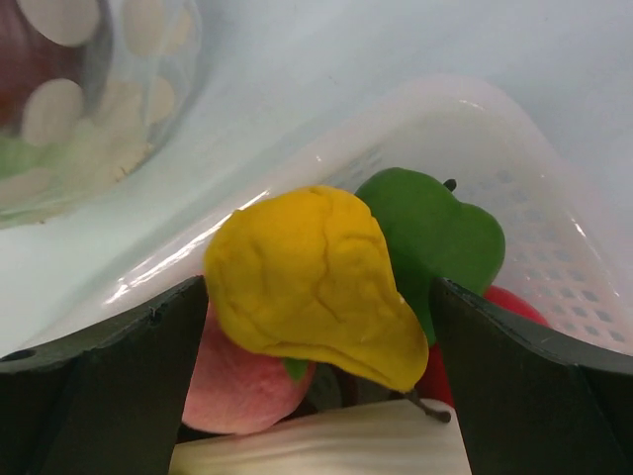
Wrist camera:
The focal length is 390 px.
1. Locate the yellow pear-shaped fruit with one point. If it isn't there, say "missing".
312,282
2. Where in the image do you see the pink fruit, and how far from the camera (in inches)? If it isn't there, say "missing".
247,386, 6 inches
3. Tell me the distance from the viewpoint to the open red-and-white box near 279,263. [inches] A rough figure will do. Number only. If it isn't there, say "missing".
missing
